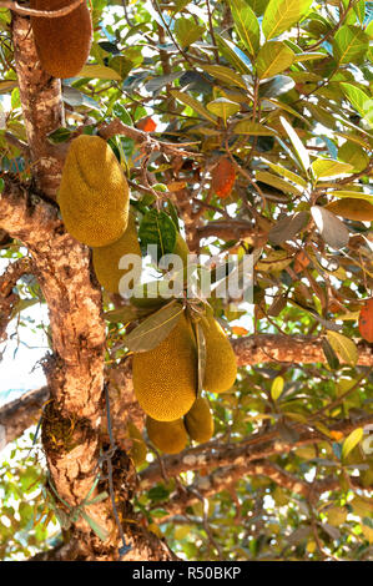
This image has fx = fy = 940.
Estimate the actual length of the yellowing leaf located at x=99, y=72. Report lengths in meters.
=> 0.15
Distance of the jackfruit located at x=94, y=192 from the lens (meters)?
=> 3.00
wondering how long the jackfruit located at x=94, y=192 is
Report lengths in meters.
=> 0.36
